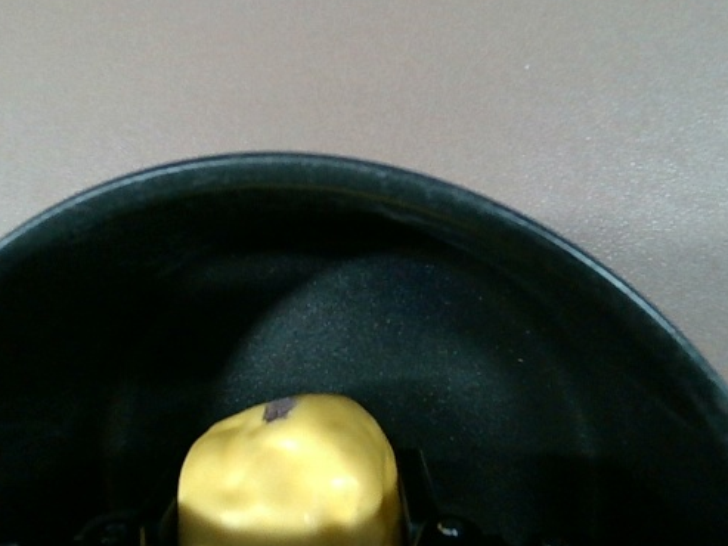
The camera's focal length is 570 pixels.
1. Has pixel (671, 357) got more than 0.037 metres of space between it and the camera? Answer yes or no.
yes
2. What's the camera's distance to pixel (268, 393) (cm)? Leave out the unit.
17.4
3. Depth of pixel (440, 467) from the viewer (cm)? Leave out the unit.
16.7
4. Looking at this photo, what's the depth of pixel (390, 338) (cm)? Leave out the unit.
16.9
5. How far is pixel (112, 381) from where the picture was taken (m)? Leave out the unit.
0.163
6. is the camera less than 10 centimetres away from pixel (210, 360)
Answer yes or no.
no
